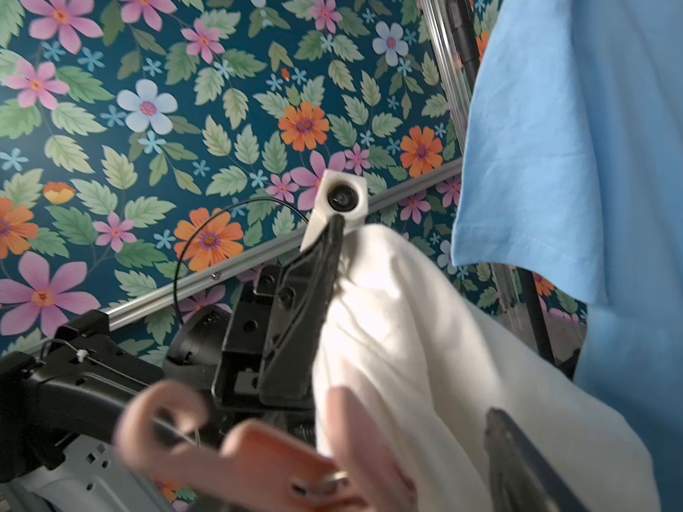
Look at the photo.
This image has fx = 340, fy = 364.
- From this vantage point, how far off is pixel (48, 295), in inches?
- 24.2 inches
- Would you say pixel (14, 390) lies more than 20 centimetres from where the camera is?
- Yep
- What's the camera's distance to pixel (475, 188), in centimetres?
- 20.3 centimetres
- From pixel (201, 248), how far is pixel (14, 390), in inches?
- 15.0 inches
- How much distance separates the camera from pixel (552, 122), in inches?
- 6.7 inches
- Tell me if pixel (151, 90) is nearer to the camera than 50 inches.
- Yep
